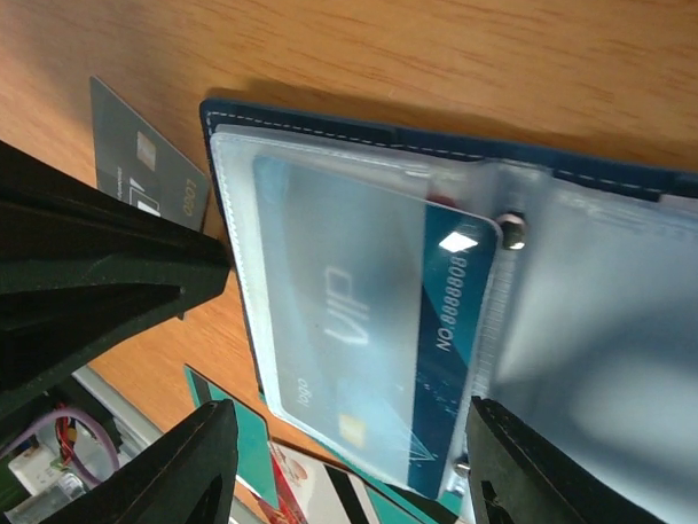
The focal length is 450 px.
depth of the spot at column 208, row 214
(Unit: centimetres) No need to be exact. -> I'd estimate 14cm.
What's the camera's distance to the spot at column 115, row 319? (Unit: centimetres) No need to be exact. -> 13cm from the camera.
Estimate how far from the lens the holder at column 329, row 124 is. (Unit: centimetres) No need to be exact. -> 9cm.
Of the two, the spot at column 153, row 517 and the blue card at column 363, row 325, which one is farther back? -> Probably the blue card at column 363, row 325.
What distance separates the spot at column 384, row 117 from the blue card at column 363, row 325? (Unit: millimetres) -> Roughly 45mm in a straight line.
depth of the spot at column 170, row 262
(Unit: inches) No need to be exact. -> Close to 5in.
